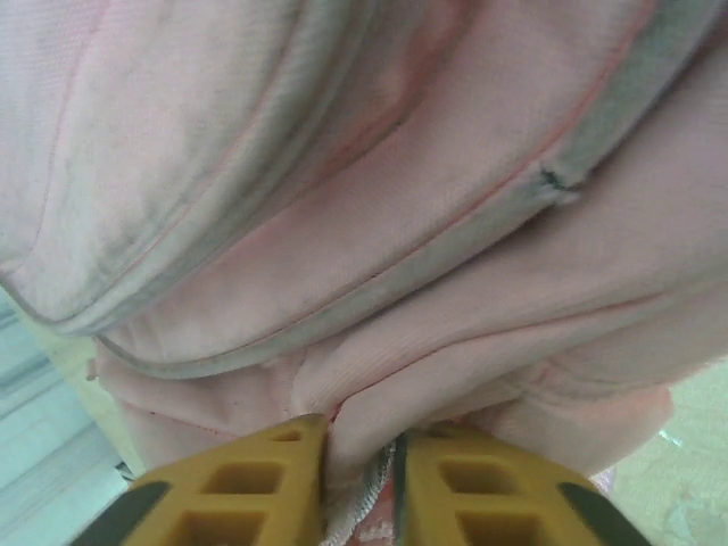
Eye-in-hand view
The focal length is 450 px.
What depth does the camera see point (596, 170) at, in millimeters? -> Roughly 64 mm
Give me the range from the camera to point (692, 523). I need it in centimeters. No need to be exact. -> Roughly 14 cm
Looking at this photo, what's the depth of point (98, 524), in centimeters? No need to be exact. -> Roughly 5 cm
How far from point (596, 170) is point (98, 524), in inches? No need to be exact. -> Roughly 3 in
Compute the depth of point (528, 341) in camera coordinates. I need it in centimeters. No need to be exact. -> Roughly 7 cm
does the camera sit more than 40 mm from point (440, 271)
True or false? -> True
